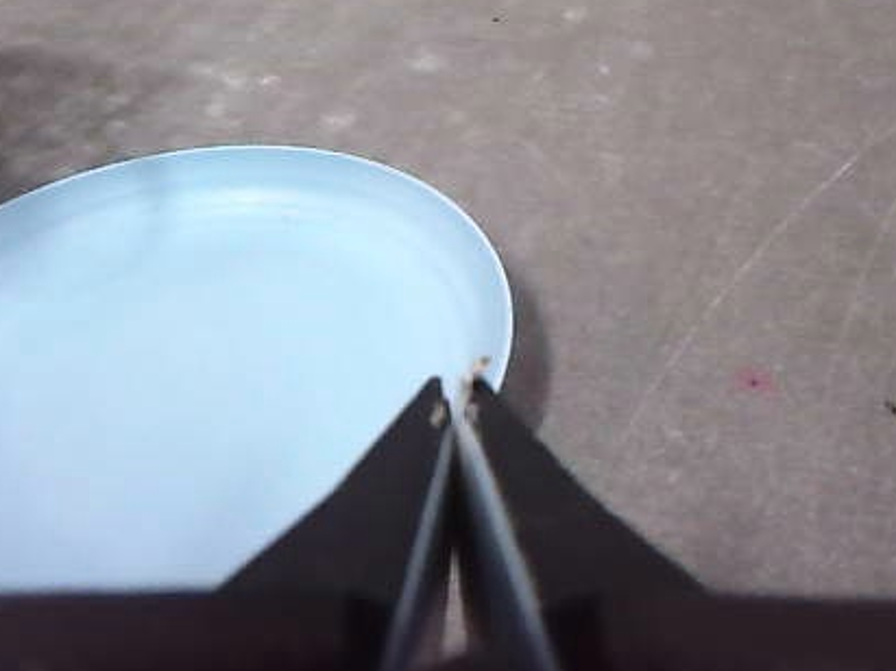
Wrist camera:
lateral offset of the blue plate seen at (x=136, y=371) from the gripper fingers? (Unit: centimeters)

Looks like 9.8 centimeters left.

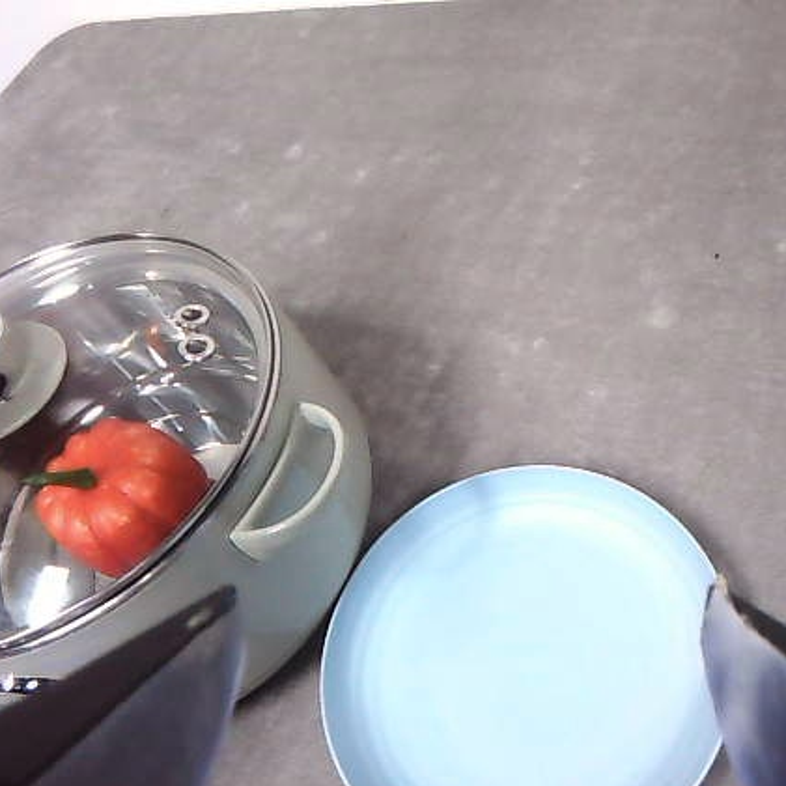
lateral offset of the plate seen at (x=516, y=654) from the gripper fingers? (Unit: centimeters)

Looks like 2.2 centimeters right.

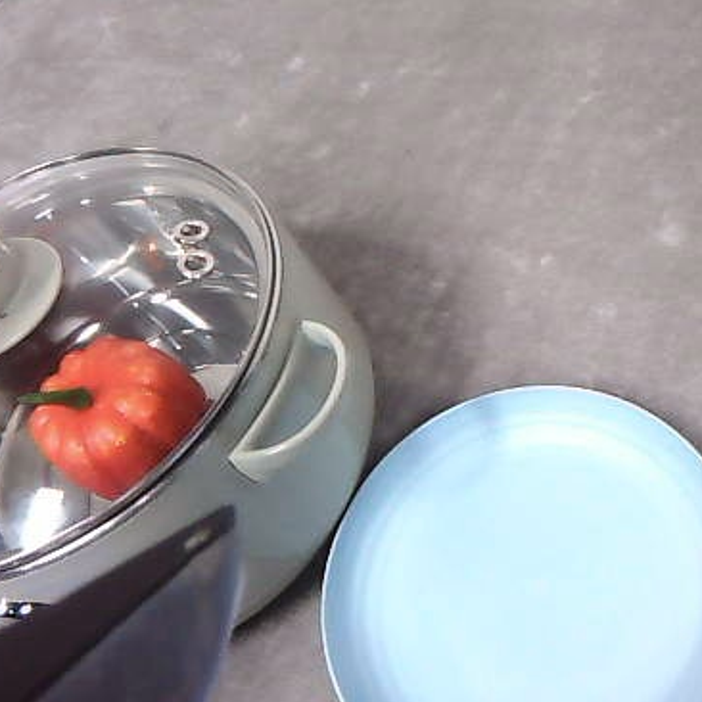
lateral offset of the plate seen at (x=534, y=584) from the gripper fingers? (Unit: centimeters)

Looks like 2.7 centimeters right.

